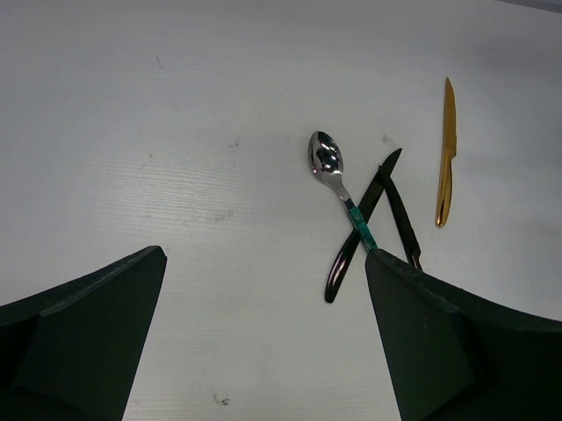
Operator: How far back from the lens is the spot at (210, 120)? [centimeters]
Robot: 39.4 cm
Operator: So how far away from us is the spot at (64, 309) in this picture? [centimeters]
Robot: 8.1 cm
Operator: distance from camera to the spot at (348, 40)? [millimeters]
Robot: 455 mm
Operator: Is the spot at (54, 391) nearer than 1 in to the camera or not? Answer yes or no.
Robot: no
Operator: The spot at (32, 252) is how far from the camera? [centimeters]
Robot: 33.0 cm
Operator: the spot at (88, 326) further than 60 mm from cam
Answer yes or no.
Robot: yes
